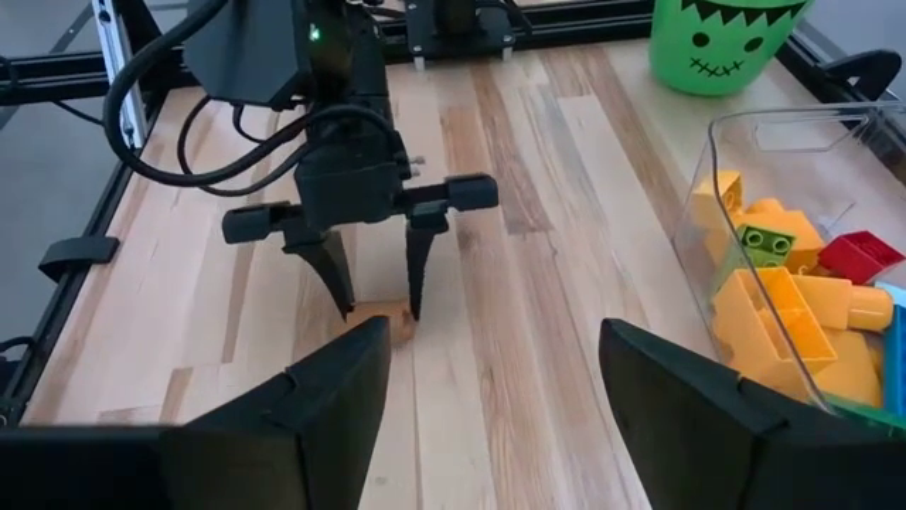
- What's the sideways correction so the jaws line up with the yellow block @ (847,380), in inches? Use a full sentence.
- Taken left-right from the claw, the yellow block @ (847,380) is located 8.8 inches to the right.
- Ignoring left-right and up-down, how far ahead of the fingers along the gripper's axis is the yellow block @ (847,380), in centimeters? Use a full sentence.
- Counting only the direction the gripper points, the yellow block @ (847,380) is ahead of the jaw tips by 13.2 centimeters.
